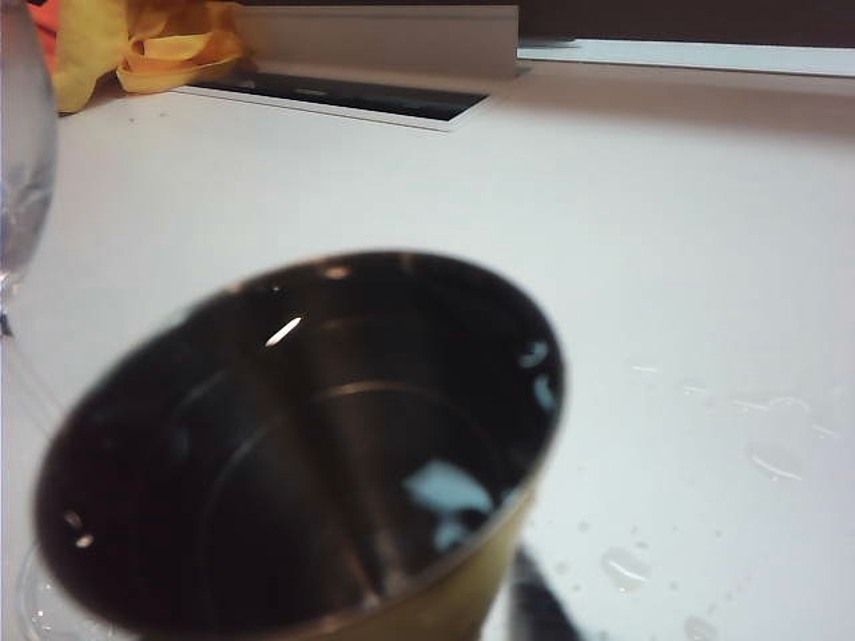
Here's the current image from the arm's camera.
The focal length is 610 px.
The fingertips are 7.1 centimetres off the work surface.
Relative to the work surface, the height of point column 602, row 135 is 0.0 centimetres.
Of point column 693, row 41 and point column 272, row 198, point column 693, row 41 is higher.
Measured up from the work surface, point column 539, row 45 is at 1.5 centimetres.
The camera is 15.7 centimetres above the work surface.
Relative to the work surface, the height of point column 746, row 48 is 1.8 centimetres.
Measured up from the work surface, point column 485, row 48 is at 2.3 centimetres.
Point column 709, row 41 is 2.2 centimetres above the work surface.
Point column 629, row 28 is 3.0 centimetres above the work surface.
